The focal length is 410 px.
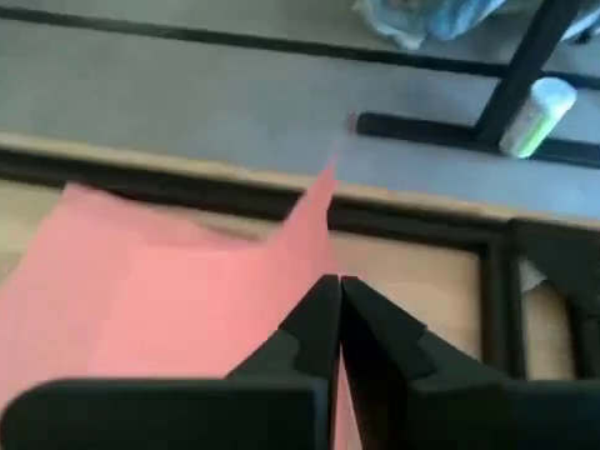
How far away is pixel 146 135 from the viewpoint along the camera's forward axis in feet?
4.209

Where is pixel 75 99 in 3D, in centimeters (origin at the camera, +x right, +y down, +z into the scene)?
(-74.9, -42.0, 135.9)

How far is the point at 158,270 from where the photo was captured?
0.894 ft

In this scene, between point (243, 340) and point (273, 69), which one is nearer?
point (243, 340)

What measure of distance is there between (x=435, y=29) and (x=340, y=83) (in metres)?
0.373

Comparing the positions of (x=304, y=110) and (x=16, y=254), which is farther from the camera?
(x=304, y=110)

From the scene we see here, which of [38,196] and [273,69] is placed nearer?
[38,196]

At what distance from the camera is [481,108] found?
134.8cm

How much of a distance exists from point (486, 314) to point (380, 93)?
1256mm

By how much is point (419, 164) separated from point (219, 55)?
82.4 centimetres

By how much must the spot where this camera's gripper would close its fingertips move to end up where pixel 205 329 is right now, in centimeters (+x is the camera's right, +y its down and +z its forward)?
(-7.1, 4.7, 14.6)

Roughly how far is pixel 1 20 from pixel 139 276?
1825 mm

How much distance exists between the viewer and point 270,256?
274 mm

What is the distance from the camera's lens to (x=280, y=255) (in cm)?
27.4

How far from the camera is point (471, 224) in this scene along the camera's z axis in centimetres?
26.9

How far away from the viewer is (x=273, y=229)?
11.16 inches

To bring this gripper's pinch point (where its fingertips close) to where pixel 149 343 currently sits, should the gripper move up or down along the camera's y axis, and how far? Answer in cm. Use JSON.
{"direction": "down", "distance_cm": 5.4}

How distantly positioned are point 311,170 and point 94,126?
71.4 centimetres

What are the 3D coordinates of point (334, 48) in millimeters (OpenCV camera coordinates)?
(128, -656, 1500)

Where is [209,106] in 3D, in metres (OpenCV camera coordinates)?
(-0.299, -0.391, 1.349)

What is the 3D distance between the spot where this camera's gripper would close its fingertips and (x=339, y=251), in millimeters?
166

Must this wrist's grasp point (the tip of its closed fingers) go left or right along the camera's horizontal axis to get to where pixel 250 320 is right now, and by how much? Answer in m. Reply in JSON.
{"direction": "left", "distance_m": 0.043}

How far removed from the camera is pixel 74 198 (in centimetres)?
30.1

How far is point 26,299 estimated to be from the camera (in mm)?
265

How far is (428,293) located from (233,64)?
4.543 ft
